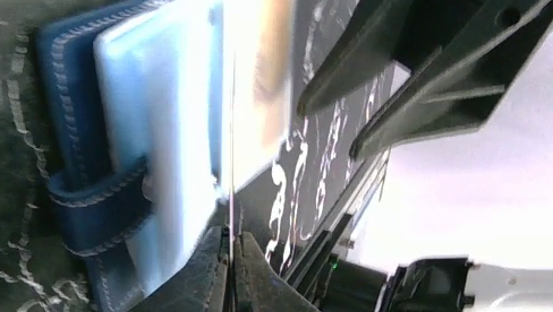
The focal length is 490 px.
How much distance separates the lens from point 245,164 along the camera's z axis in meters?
0.233

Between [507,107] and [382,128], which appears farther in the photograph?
[507,107]

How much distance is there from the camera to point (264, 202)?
0.991 feet

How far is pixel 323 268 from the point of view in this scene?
47.9 cm

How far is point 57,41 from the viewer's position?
4.64 inches

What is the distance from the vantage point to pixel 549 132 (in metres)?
0.633

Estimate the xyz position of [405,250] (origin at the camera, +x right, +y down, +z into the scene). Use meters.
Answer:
(0.202, 0.151, 0.787)

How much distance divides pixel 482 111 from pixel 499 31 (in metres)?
0.055

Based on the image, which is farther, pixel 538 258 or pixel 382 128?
pixel 538 258

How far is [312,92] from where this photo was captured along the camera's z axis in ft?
0.756

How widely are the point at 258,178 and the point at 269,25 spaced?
0.316 feet

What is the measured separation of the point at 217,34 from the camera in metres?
0.181

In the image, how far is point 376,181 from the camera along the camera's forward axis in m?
0.721

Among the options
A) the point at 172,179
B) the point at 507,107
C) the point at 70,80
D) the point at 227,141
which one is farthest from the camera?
the point at 507,107

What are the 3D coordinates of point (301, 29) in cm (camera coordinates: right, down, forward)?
(1.4, -7.4, 29.4)

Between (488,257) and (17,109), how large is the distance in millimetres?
737

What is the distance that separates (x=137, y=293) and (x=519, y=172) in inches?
24.19

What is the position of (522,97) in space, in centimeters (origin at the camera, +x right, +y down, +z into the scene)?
(30.2, -7.1, 62.9)

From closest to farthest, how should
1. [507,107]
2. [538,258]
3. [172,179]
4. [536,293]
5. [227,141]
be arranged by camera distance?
[172,179] < [227,141] < [536,293] < [507,107] < [538,258]

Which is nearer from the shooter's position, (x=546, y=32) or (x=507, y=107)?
(x=546, y=32)

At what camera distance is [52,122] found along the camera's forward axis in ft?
0.420

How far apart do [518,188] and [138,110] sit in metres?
0.651

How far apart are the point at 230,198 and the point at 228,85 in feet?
0.213
